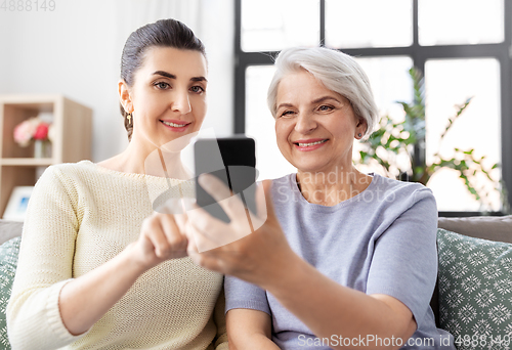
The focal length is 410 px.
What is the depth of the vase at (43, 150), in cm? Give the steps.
Edge pixels: (41, 140), (41, 157)
True span ≈ 10.3 cm
Span in pixels = 157 − 140 = 17 px
Depth = focal length × true span ÷ span in pixels = 410 × 10.3 ÷ 17 = 248.4 cm
